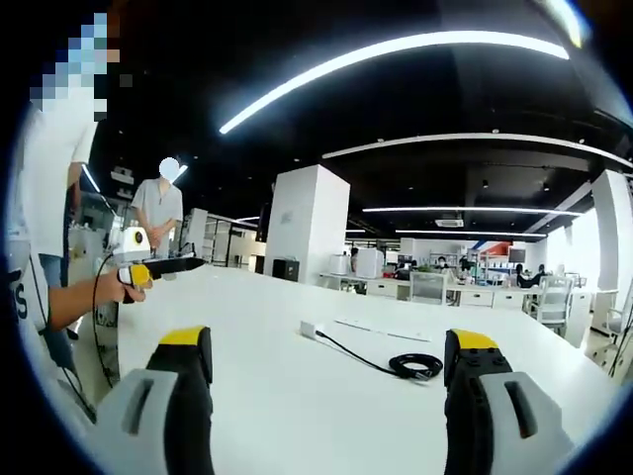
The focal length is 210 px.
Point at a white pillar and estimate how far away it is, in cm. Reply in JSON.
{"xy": [311, 198], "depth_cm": 335.4}
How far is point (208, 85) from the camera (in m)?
1.772
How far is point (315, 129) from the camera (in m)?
2.815
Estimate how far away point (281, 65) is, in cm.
164.1
